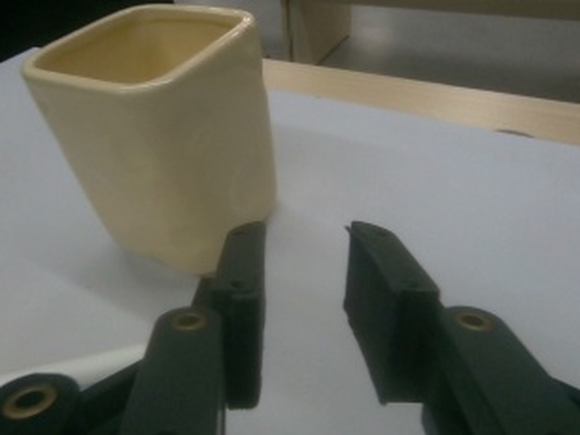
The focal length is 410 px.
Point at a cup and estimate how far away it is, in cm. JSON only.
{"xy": [146, 86], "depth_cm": 15.2}
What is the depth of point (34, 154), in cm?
33.4
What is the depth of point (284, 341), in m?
0.192
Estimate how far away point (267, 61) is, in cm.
46.3
